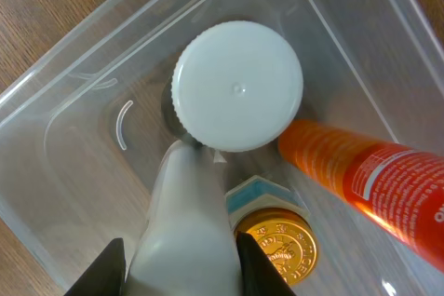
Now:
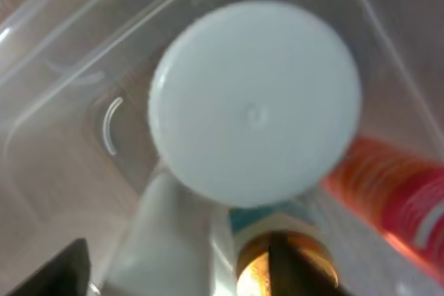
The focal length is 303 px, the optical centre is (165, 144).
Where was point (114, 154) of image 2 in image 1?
[125, 149]
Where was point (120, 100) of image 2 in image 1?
[131, 102]
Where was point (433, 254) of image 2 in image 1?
[374, 201]
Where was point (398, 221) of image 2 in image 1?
[353, 183]
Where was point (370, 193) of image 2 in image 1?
[335, 167]
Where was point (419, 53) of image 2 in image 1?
[379, 64]
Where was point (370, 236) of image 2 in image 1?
[347, 222]
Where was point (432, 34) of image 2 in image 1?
[388, 49]
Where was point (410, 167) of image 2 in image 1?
[363, 144]
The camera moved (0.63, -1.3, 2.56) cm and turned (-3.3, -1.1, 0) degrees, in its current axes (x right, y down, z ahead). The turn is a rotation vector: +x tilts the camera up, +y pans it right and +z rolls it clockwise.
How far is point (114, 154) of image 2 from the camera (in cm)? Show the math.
Same point in image 1: (125, 149)
Lens distortion: small
With the camera's turn undone = (125, 149) rotated by (3.3, 1.1, 0) degrees = (131, 132)
Disparity in y = 132 - 154 = -22 px
Pixels from centre = 132 - 144 = -12 px
Depth = (focal length * move down - pixels from centre * move ahead) / disparity = (303 * (-1.3) - (-12) * 2.56) / (-22) = (-393.9 - (-30.72)) / (-22) = -363.18 / (-22) = 16.5 cm
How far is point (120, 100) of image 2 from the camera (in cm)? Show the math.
Same point in image 1: (131, 102)
Lens distortion: small
With the camera's turn undone = (131, 102) rotated by (3.3, 1.1, 0) degrees = (137, 84)
Disparity in x = 137 - 120 = 17 px
Pixels from centre = 137 - 165 = -28 px
Depth = (focal length * move right - pixels from centre * move ahead) / disparity = (303 * 0.63 - (-28) * 2.56) / 17 = (190.89 - (-71.68)) / 17 = 262.57 / 17 = 15.4 cm
